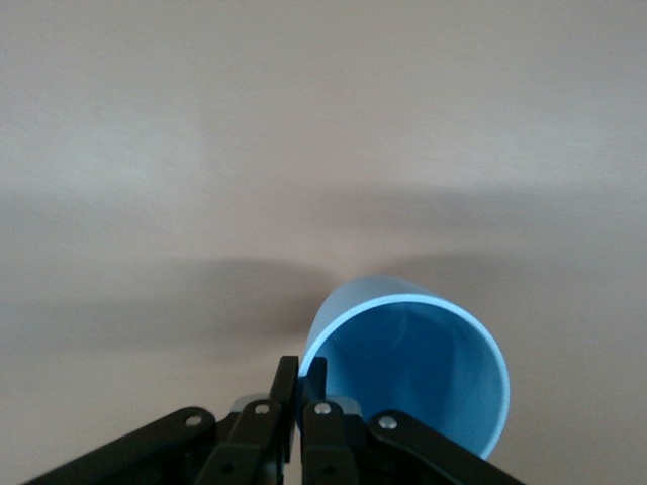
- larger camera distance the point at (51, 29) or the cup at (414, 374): the point at (51, 29)
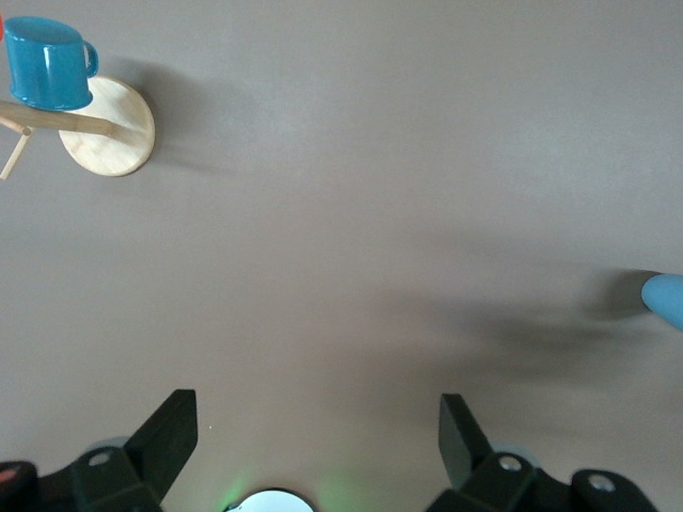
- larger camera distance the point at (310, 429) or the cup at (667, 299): the point at (310, 429)
